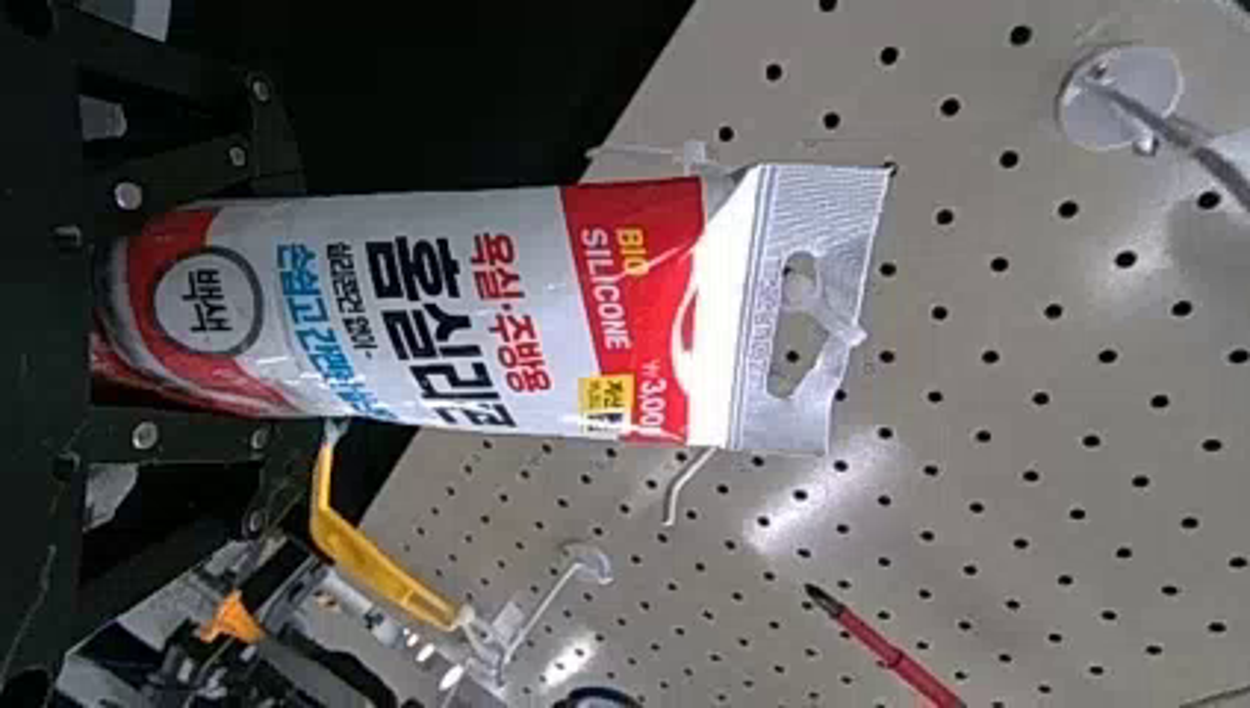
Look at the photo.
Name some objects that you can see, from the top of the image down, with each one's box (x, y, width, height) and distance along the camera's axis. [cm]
white pegboard hook: [1058, 47, 192, 165], 21.1 cm
yellow plastic tool: [310, 437, 150, 194], 32.1 cm
white pegboard hook: [663, 448, 50, 80], 35.4 cm
white pegboard hook: [492, 543, 121, 138], 40.6 cm
red screwdriver: [805, 584, 159, 124], 24.8 cm

